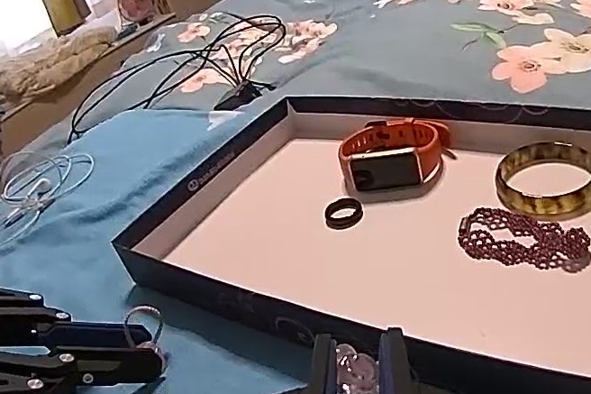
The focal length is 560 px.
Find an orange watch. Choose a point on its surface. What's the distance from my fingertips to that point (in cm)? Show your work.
Where the fingertips would meet: at (358, 368), depth ≈ 12.9 cm
Orange watch: at (393, 154), depth ≈ 32.4 cm
Forward = object depth − fingertip depth = 32.4 − 12.9 = 19.5 cm
Right of the fingertips ≈ 2.2 cm
Down from the fingertips ≈ -7.2 cm
Distance = √(forward² + right² + down²) = √(19.5² + 2.2² + (-7.2)²) = 20.9 cm
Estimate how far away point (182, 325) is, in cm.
28.6
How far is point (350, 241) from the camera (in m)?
0.31
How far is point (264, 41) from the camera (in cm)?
105.3
